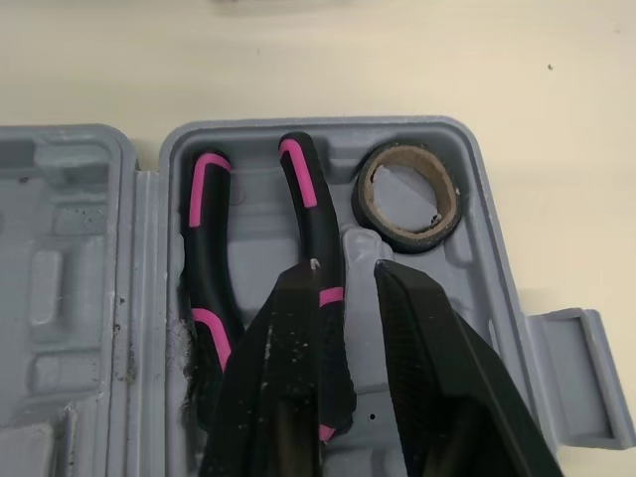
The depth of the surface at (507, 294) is 0.133 meters.
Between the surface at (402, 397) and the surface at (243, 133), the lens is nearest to the surface at (402, 397).
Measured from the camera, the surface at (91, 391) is 0.119 meters away.
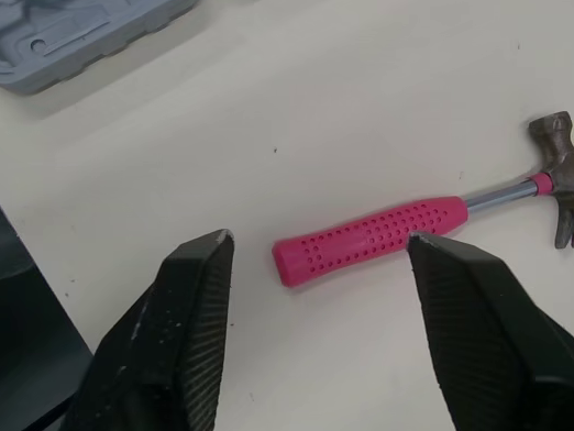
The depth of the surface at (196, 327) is 0.065 meters.
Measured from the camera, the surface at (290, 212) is 0.220 meters away.
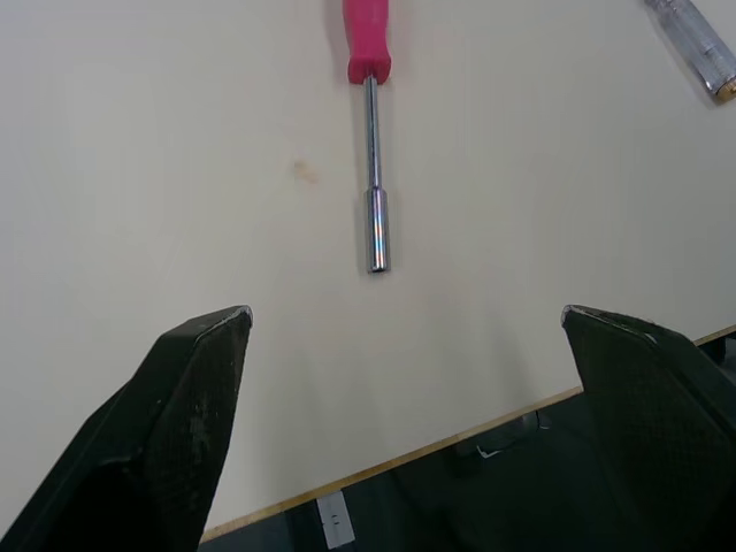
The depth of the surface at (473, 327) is 0.181 meters.
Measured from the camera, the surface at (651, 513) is 0.072 meters away.
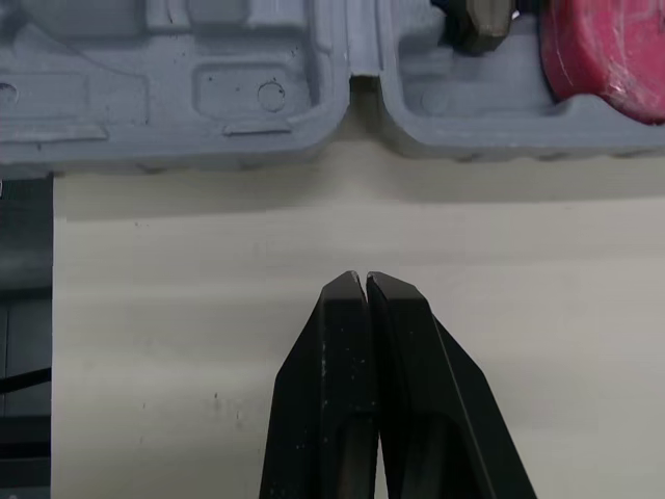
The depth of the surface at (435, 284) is 0.115 meters.
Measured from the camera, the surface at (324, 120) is 0.094 meters away.
